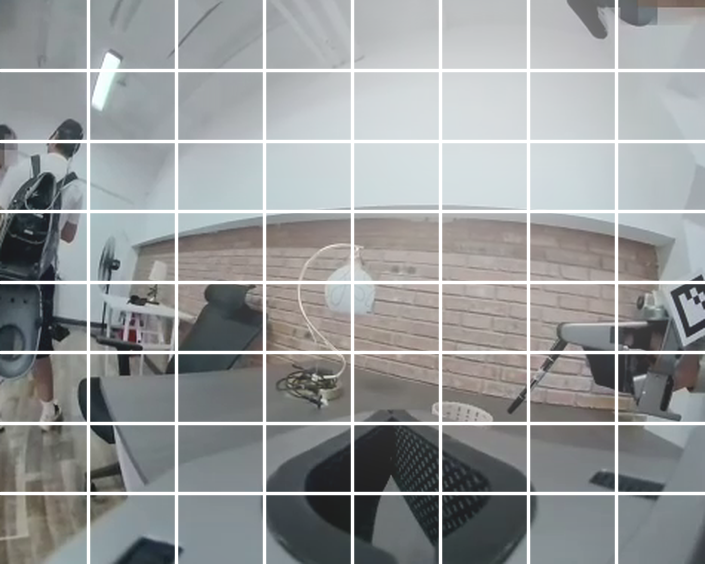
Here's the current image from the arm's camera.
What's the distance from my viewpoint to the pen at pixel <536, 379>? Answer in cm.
Around 20.5cm.
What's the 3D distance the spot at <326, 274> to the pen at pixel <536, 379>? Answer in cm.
Around 100.6cm.
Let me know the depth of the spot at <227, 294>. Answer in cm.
Around 118.2cm.
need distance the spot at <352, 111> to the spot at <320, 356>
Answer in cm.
Around 138.0cm.
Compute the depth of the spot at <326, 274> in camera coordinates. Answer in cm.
Around 113.4cm.
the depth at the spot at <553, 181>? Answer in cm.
Around 60.1cm.
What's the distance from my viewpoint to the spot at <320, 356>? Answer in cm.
Around 104.4cm.
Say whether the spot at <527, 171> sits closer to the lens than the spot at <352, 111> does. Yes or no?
Yes.
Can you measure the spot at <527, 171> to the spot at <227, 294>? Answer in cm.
Around 152.2cm.
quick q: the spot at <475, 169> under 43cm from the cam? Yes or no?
No.
